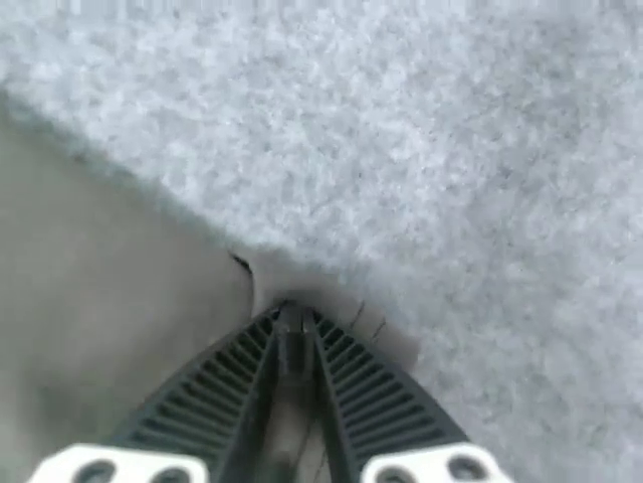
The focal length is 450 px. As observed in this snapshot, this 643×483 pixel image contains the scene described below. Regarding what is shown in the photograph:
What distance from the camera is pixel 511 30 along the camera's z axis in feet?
0.44

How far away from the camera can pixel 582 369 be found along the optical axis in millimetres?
147

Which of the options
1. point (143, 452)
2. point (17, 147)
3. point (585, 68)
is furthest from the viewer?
point (585, 68)

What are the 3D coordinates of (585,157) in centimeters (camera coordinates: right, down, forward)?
(7.9, -2.6, 14.2)

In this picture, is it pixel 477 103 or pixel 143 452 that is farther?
pixel 477 103

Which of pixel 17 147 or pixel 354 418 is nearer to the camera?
pixel 354 418

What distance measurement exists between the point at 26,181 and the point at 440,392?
13.2 cm

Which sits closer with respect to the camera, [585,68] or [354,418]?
[354,418]

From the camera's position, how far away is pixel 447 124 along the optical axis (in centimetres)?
13.4

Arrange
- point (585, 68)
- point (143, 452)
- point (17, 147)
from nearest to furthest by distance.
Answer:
point (143, 452) → point (17, 147) → point (585, 68)

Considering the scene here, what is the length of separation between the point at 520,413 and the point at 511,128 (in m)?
0.09

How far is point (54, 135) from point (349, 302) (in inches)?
3.64

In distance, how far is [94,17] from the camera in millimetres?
119

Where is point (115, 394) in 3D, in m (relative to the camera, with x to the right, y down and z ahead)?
(-0.058, 0.041, 0.123)

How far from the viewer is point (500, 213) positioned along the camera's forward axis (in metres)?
0.14

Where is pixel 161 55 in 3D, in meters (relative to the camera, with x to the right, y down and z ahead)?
(-0.046, -0.050, 0.123)

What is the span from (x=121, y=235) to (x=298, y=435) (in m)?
0.07

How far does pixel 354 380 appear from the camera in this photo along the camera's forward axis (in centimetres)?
10.0

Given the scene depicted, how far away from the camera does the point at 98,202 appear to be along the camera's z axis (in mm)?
119

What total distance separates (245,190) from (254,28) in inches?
1.75

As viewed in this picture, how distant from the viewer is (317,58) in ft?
0.42

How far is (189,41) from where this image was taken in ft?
0.41

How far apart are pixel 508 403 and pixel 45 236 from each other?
0.469 feet
